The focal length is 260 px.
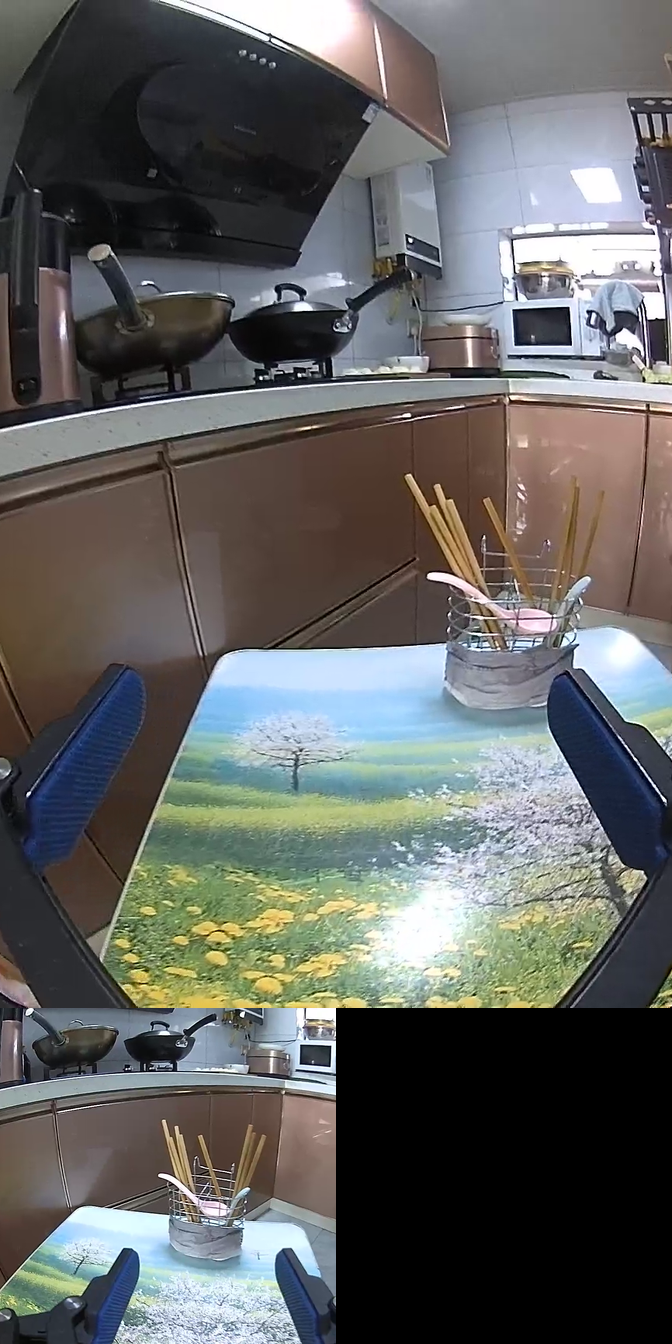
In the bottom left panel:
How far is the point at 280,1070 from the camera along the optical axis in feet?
4.97

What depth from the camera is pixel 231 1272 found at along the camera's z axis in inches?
16.96

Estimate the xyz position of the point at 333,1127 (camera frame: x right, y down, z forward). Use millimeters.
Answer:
(809, -253, 1062)

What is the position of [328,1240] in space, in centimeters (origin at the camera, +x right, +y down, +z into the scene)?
(84.6, 35.0, 113.7)

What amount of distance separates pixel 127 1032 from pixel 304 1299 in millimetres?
1380

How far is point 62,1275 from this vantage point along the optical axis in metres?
0.44

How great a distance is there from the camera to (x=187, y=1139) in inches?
34.87

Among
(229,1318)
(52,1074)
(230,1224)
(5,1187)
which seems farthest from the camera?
(52,1074)

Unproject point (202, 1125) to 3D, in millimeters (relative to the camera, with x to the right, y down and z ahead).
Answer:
(123, -185, 913)

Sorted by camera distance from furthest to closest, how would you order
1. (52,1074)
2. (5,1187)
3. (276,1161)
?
(276,1161), (52,1074), (5,1187)

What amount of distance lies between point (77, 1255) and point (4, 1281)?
1.033ft

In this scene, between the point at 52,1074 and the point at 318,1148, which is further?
the point at 318,1148

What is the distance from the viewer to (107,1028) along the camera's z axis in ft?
2.42

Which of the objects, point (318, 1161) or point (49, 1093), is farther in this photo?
point (318, 1161)

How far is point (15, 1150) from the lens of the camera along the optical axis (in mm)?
536

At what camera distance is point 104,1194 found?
733 millimetres

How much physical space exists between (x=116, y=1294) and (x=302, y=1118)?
53.66 inches

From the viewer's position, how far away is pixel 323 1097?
41.76 inches

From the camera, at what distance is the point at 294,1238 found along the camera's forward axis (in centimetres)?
50.7

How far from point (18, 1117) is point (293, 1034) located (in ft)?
6.11

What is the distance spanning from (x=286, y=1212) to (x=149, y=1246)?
1.18 m

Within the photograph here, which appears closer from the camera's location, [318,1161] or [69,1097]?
[69,1097]

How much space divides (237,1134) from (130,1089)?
0.56 metres
